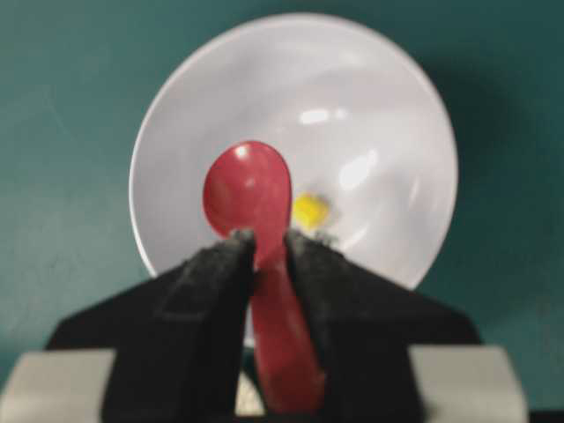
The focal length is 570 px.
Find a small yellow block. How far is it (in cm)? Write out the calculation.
Position in the image: (310, 211)
Edges: (297, 198), (322, 222)
Apparent span = sqrt((322 - 297)^2 + (222 - 198)^2) = 35 px
True span: about 1.8 cm
Distance from the camera = focal length * true span / apparent span = 570 * 1.8 / 35 = 29.3 cm
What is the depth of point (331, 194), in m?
0.30
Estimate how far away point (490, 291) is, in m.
0.28
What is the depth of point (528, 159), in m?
0.28
